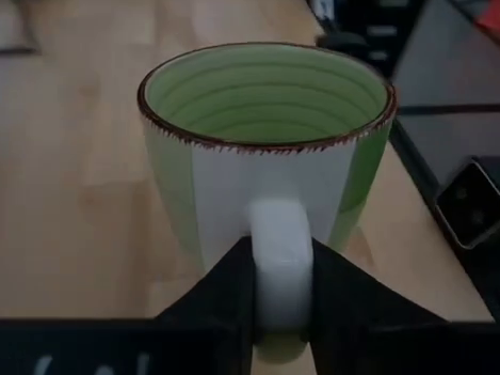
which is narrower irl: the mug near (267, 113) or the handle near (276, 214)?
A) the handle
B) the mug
A
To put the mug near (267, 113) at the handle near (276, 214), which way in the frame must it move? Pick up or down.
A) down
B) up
A
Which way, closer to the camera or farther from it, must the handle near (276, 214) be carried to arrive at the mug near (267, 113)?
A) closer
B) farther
B
